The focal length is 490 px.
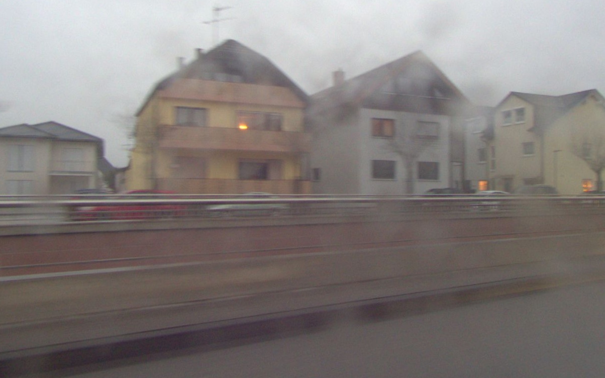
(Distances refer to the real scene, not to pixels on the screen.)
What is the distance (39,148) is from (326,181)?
85.8ft

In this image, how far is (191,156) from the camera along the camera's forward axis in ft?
91.5

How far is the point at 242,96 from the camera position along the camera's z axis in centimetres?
2874

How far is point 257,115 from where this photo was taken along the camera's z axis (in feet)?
98.4

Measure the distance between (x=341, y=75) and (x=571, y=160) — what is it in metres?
20.0

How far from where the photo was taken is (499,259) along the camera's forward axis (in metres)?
7.89

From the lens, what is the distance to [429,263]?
7.01m

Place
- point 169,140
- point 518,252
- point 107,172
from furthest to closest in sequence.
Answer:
point 107,172, point 169,140, point 518,252

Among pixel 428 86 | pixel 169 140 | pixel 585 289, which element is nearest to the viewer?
pixel 585 289

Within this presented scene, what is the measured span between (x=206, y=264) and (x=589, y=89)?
40.2m

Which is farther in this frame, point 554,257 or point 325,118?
point 325,118

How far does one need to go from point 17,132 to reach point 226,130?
25.0m

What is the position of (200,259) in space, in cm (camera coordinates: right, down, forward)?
(-294, 196, 1395)

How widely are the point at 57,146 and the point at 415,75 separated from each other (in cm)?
3269

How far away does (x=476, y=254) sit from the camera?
7.65 metres

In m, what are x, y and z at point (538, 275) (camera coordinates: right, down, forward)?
(3.37, 1.18, 7.32)

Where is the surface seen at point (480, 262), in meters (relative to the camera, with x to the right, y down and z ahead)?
(2.66, 1.06, 7.62)

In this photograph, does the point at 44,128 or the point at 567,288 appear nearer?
the point at 567,288

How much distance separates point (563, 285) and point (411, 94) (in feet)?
93.0

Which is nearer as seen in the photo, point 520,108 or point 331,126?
point 331,126

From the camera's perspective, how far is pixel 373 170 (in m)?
33.2

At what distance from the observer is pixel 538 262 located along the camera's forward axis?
817cm

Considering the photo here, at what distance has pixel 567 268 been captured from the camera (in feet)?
25.4
